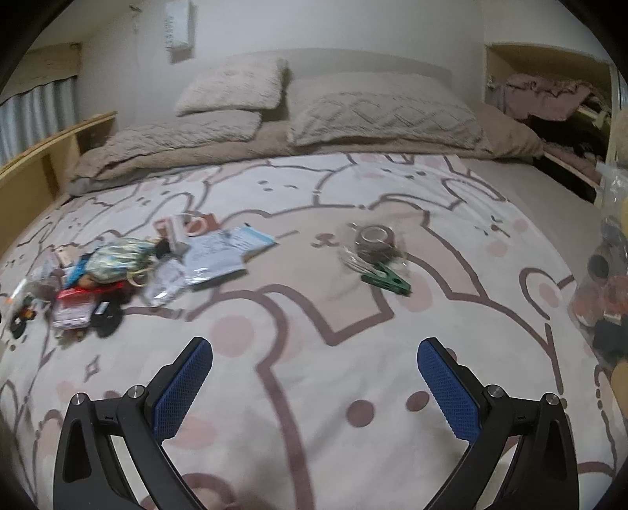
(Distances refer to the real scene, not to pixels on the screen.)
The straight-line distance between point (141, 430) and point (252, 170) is fifty-seven centimetres.
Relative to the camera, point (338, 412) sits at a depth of fifteen centimetres.
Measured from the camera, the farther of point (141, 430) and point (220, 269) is point (220, 269).
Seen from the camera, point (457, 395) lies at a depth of seven centimetres.
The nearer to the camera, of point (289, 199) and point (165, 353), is point (165, 353).
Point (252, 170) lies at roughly fifty-three centimetres from the camera.
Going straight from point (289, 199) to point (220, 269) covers twenty centimetres.
